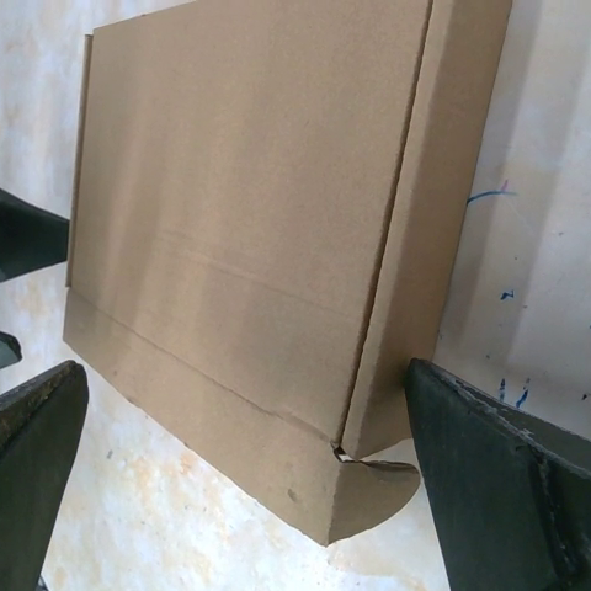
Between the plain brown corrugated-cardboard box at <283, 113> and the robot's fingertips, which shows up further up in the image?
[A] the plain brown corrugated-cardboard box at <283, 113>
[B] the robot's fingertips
[A] the plain brown corrugated-cardboard box at <283, 113>
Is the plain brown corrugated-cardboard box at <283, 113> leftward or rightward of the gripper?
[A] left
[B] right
[B] right
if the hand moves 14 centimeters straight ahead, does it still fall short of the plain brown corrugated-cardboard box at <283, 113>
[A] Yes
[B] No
[B] No
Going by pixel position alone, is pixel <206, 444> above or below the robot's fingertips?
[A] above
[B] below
[B] below
